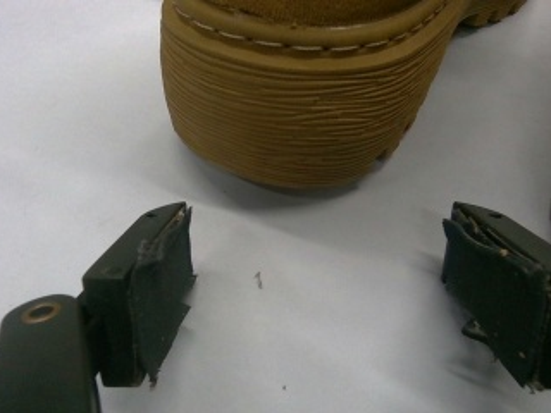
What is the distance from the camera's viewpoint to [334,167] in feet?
0.35

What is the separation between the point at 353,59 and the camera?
0.09 metres

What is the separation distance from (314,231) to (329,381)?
1.72 inches

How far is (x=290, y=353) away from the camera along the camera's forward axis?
9.5 cm

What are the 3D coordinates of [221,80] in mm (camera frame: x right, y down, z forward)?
(-14, -32, 95)

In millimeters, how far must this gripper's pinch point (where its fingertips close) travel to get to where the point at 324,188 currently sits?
20

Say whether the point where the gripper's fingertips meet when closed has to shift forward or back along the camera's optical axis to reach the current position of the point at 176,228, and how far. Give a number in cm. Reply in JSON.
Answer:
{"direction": "back", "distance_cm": 2.8}

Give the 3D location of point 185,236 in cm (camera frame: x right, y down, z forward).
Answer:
(-2.1, 0.7, 8.8)

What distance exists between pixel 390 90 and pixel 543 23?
6.23 inches

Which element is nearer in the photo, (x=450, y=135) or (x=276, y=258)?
(x=276, y=258)

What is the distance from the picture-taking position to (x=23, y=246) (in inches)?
4.55

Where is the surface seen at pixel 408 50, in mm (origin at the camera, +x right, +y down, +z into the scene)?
(34, -40, 94)

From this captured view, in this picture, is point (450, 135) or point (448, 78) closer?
point (450, 135)

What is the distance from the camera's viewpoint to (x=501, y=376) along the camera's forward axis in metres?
0.09

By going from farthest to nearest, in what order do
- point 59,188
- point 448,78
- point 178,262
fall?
point 448,78 → point 59,188 → point 178,262

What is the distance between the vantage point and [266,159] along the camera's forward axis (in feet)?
0.34

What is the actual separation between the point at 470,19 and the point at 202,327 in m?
0.19

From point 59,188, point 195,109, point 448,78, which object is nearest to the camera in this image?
point 195,109

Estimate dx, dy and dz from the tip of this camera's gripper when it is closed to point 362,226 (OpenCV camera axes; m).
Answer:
(0.016, 0.000, 0.006)

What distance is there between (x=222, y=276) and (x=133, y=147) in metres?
0.07

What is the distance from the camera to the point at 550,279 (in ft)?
0.20

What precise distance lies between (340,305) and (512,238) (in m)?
0.05

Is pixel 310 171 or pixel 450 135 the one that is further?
pixel 450 135

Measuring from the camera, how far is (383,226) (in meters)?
0.12

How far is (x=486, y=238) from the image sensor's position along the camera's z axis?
77 millimetres

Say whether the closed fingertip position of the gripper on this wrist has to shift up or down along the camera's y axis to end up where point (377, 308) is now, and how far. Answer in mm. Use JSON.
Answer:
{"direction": "down", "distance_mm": 22}

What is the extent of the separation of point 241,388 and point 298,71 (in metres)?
0.08
